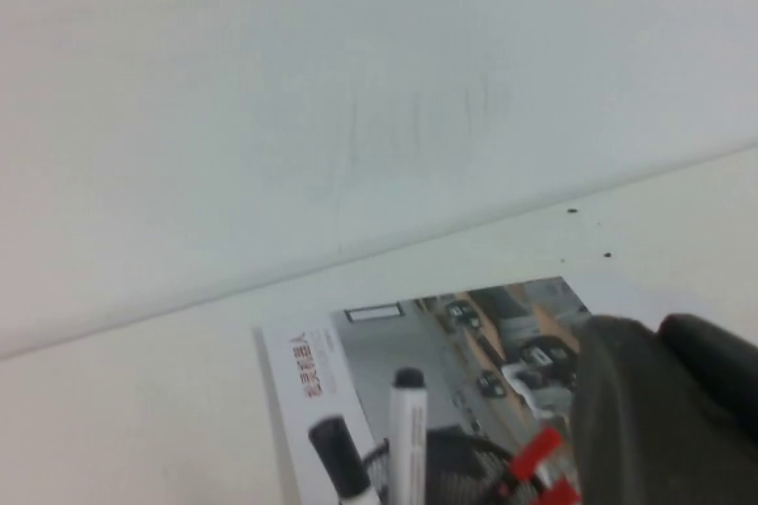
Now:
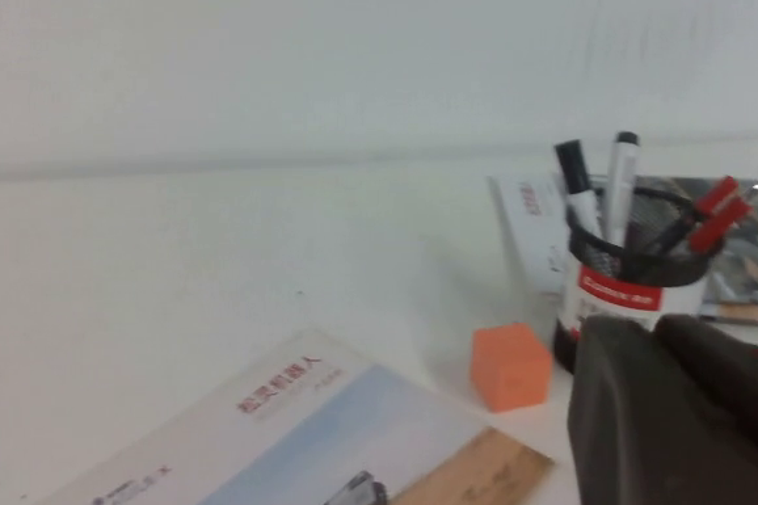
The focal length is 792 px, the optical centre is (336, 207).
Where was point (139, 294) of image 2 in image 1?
out of view
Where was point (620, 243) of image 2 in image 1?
out of view
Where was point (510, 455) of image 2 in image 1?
out of view
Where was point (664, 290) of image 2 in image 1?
out of view
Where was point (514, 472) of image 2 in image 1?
out of view
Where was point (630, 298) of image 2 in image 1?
out of view
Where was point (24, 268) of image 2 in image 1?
out of view
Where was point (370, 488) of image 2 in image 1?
out of view
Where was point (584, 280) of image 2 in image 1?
out of view
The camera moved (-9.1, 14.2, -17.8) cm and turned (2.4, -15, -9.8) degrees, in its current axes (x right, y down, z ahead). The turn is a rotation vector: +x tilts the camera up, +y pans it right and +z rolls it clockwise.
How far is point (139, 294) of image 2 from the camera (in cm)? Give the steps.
In image 1: out of view, so can't triangulate
Depth by eye ~ 62.2 cm
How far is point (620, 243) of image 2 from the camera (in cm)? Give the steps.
In image 1: out of view, so can't triangulate
Depth by eye ~ 48.9 cm
